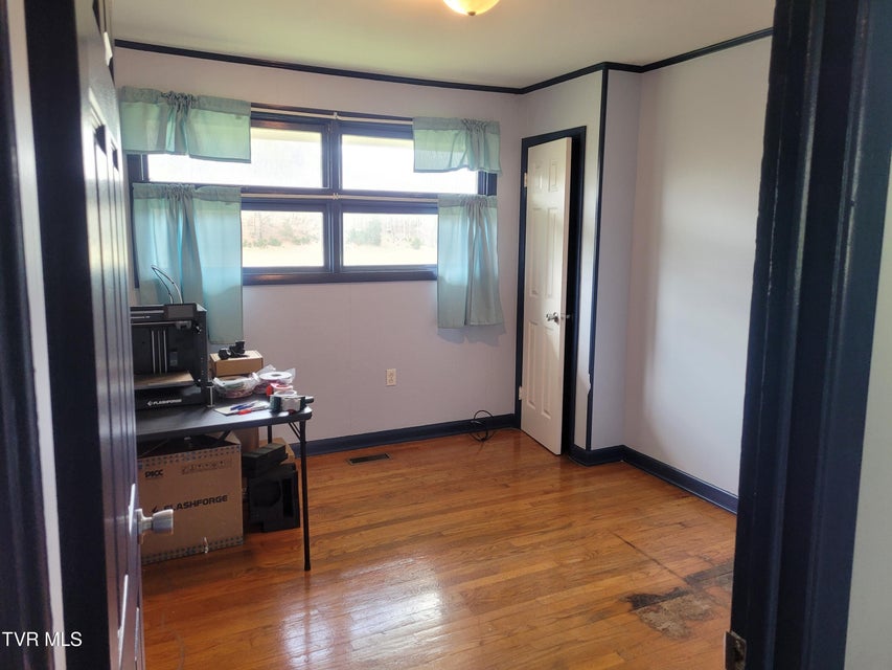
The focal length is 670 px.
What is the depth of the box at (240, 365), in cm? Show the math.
Edge pixels: (210, 365), (264, 361)
Physical span ≈ 27.6 cm
Span in pixels = √((264 − 210)² + (365 − 361)²) = 54 px
Distance = focal length × physical span ÷ span in pixels = 670 × 27.6 ÷ 54 = 342.4 cm
